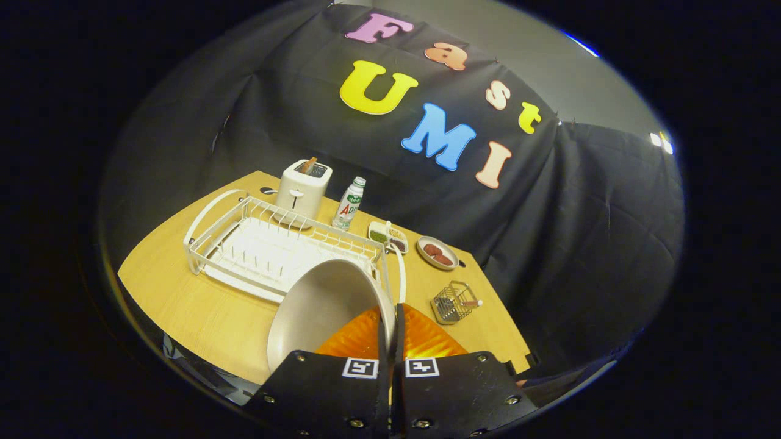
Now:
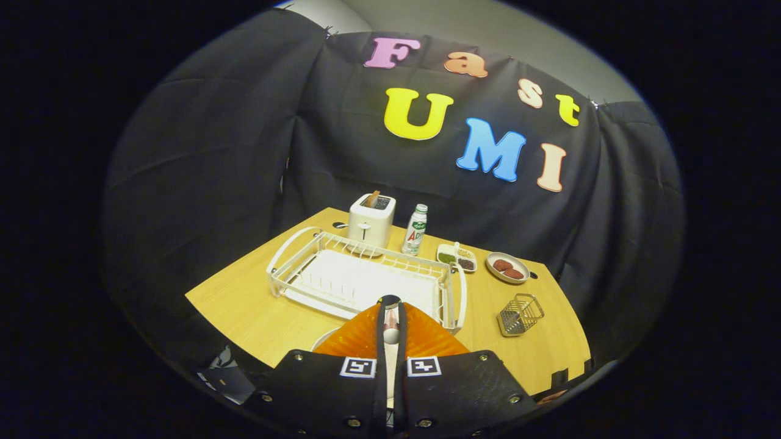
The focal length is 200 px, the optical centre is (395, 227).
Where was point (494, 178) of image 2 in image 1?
[435, 165]
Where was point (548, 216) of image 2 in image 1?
[480, 209]
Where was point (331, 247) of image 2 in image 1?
[257, 214]
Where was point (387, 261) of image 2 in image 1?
[318, 235]
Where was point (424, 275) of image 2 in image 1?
[357, 254]
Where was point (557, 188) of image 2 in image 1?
[494, 185]
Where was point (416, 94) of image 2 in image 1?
[383, 70]
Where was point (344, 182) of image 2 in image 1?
[280, 145]
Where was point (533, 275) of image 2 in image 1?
[461, 264]
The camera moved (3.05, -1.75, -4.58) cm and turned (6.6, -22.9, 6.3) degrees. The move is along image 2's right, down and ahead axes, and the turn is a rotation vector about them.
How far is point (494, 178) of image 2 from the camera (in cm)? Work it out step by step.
Match in image 1: (435, 165)
Lens distortion: too large to triangulate
Depth by eye ≈ 87.5 cm
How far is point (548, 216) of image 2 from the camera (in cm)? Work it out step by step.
Match in image 1: (480, 209)
Lens distortion: too large to triangulate
Depth by eye ≈ 85.4 cm
